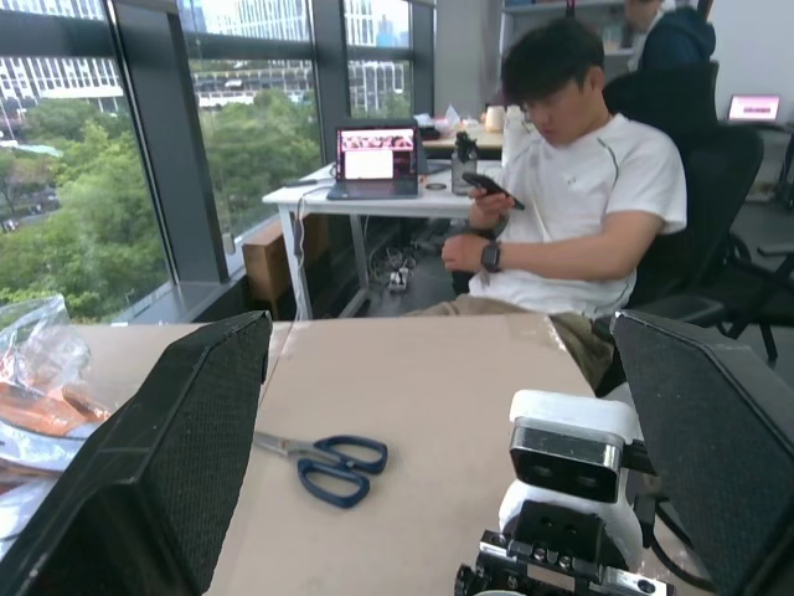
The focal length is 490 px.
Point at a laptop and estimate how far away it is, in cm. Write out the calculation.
Location: (376, 152)
Edge pixels: (336, 160), (417, 160)
Span in the image = 417 - 336 = 81 px
True span ≈ 25.9 cm
Distance from the camera = focal length · true span / span in the image = 490 · 25.9 / 81 = 156.7 cm
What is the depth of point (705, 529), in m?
0.074
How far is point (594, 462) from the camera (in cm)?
18.8
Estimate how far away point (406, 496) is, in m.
0.428
